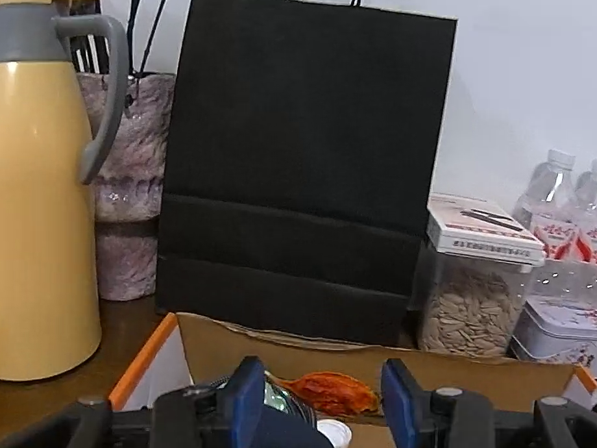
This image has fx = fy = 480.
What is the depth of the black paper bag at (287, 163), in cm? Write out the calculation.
Actual span ≈ 24.7 cm
Edge pixels: (168, 146), (429, 185)
Span in the image = √((429 − 168)² + (185 − 146)²) = 264 px
Depth = focal length × actual span ÷ span in the image = 480 × 24.7 ÷ 264 = 44.9 cm
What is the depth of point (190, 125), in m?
0.431
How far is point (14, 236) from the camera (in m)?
0.299
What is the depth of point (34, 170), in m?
0.295
